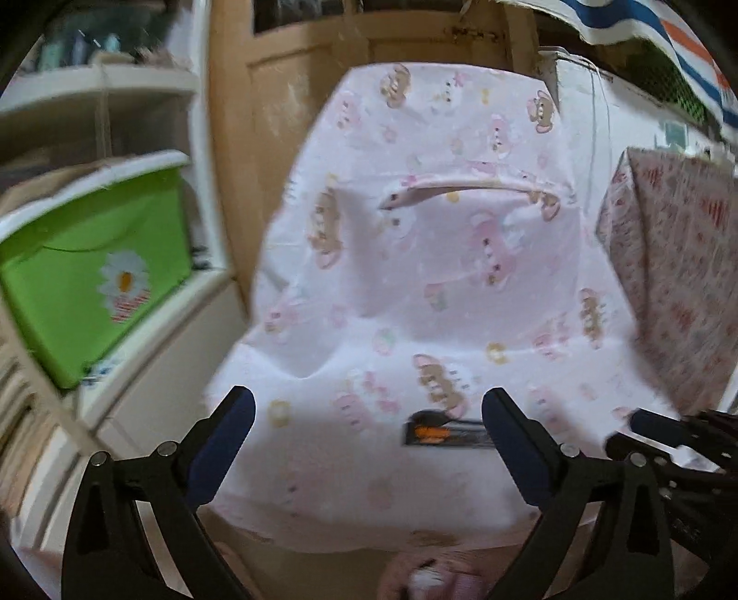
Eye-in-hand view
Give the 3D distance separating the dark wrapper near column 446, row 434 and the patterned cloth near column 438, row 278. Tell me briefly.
Just about 16.1 cm.
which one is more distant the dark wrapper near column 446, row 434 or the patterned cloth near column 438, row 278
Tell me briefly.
That would be the patterned cloth.
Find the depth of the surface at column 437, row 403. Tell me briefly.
Looks like 27.6 cm.
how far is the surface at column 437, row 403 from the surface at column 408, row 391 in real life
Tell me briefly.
About 3.5 cm, straight-line.
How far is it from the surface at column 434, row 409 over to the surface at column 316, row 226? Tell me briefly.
It's about 22.7 cm.
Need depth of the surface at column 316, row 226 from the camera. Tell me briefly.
It's 29.2 cm away.
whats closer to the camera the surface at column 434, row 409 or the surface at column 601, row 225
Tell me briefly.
The surface at column 434, row 409 is the nearer one.
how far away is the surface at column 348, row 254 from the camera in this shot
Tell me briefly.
About 30.4 cm.
